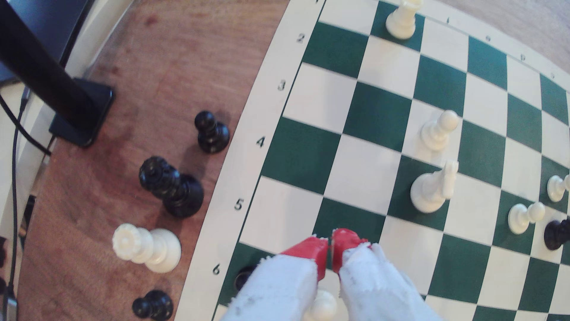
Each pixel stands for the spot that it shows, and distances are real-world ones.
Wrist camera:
[request] How far is the spot at x=538, y=218 from the spot at x=530, y=192? Reply in plain English.
[reply] approx 0.037 meters
[request] Work out how far the spot at x=530, y=192 is from the camera's viewpoint. Reply in plain English.
[reply] About 0.203 meters.
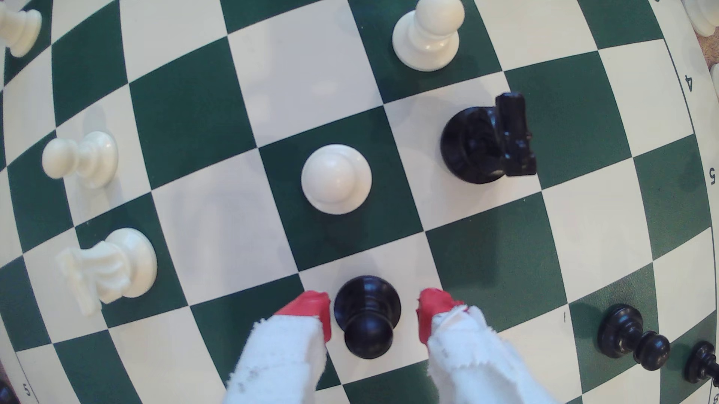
[request] How far is the spot at x=392, y=209 from the spot at x=48, y=358? Reply in plain English.
[reply] approx 0.151 meters
[request] Work out how far the spot at x=48, y=358 is from the camera's viewpoint. Reply in plain English.
[reply] About 0.128 meters.
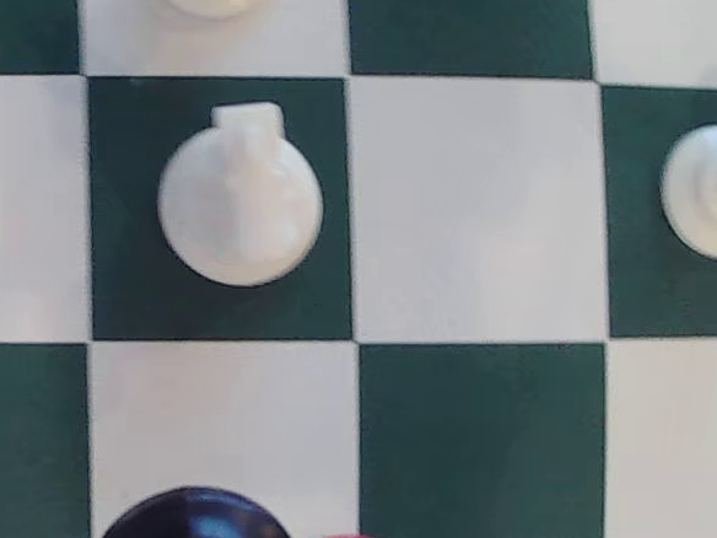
[request] How far is the spot at x=57, y=437 from the spot at x=213, y=55? Reply in plain English.
[reply] approx 0.058 meters
[request] Work out how far the spot at x=249, y=71 is from the camera's viewpoint. Reply in plain English.
[reply] About 0.213 meters.
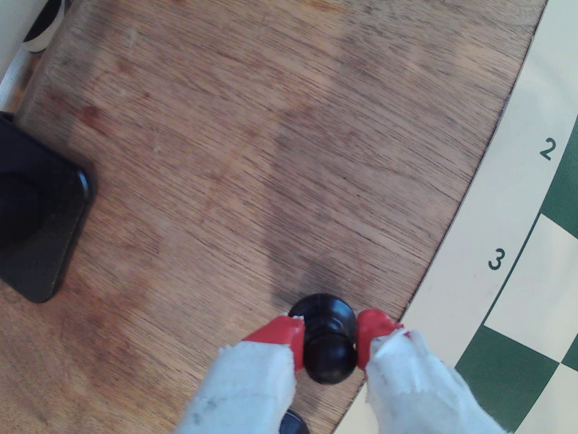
[request] How far is the spot at x=319, y=206 from the spot at x=134, y=274? Reply in plain English.
[reply] approx 0.056 meters
[request] Work out how far the spot at x=271, y=163 is from the camera's viewpoint. Reply in plain English.
[reply] About 0.131 meters.
